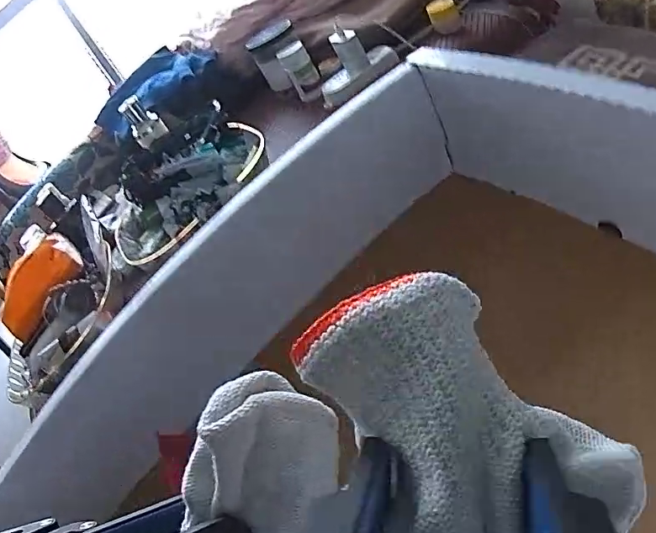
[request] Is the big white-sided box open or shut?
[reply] The big white-sided box is open at the top.
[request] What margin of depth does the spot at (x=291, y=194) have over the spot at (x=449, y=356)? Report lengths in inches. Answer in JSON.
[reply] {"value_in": 8.8}
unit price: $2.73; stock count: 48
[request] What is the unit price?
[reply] The unit price is $2.73.
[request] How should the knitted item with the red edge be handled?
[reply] Grip the fabric gently, without snagging it.
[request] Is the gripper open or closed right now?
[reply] The gripper is partly open, with its jaws apart around the knitted fabric.
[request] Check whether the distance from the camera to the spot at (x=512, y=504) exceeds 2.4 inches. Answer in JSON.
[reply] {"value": true}
